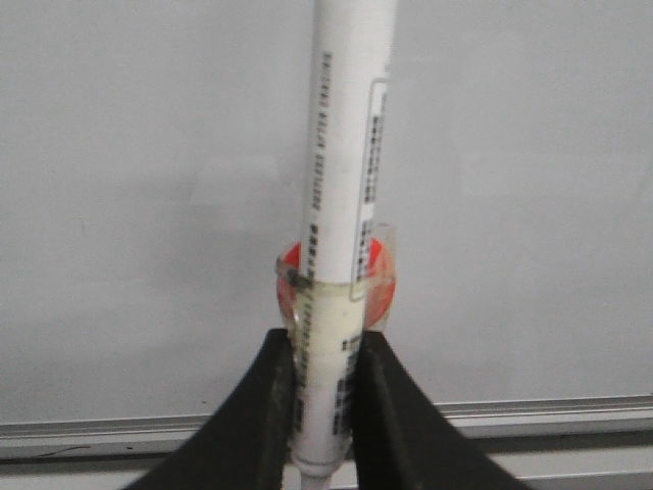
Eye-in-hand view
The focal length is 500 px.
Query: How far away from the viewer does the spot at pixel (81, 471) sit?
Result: Roughly 25.0 cm
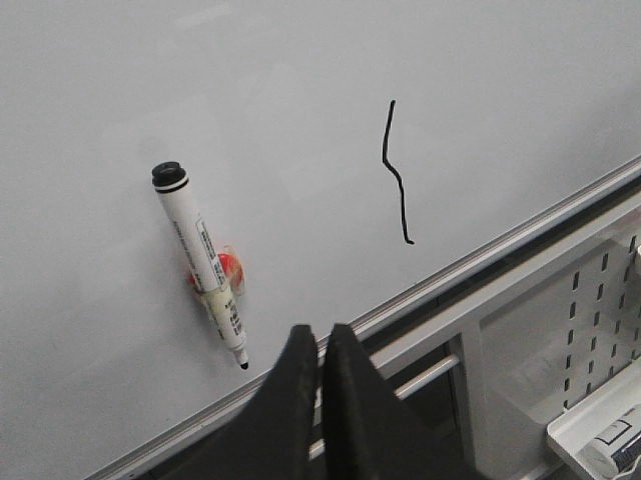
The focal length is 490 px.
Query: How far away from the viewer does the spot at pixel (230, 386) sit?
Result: Roughly 31.9 cm
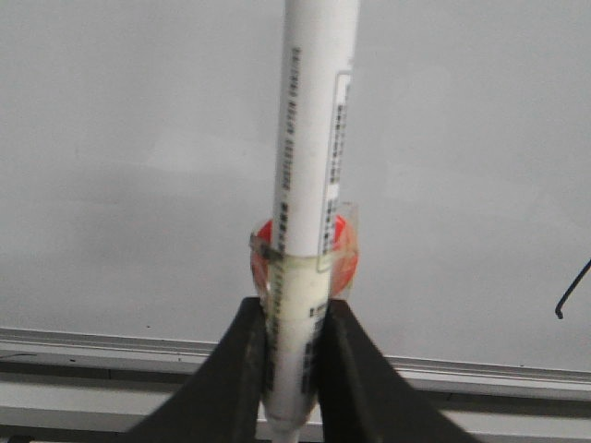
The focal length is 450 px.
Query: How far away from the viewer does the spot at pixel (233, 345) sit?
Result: Roughly 8.8 cm
